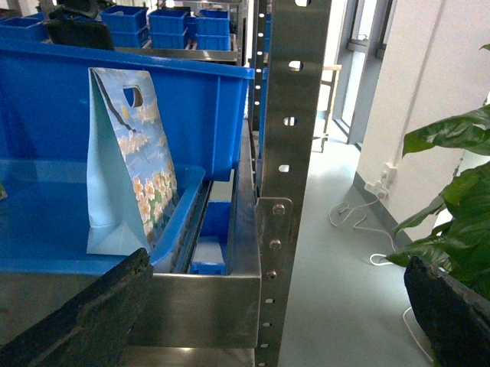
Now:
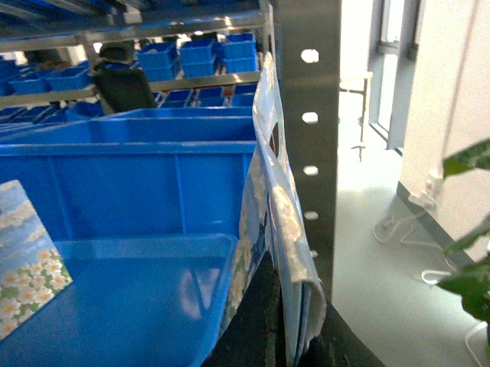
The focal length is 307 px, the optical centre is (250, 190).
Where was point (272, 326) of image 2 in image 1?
on the gripper
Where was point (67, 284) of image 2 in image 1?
[1, 198]
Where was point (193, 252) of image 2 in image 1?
hidden
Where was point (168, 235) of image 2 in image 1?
hidden
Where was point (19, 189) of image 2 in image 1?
out of view
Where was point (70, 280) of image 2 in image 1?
[4, 195]
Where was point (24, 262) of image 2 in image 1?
out of view
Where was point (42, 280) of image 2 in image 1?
out of view
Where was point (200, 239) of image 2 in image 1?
hidden
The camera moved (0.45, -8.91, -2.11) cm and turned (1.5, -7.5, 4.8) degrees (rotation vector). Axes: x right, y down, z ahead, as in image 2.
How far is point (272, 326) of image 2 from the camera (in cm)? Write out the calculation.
Same point in image 1: it moves with the camera, so can't triangulate
Depth ~ 6.7 cm
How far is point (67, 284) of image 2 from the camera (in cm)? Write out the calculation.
Same point in image 1: (1, 198)
Lens distortion: small
With the camera's turn undone = (1, 198) rotated by (-1.5, 7.5, -4.8) degrees = (63, 222)
Shift in y = 222 - 284 = -62 px
Pixels from centre = 222 - 190 = 32 px
Depth = (focal length * move down - pixels from centre * move ahead) / shift = (307 * (-8.91) - 32 * (-2.11)) / (-62) = (-2735.37 - (-67.52)) / (-62) = -2667.85 / (-62) = 43.0 cm
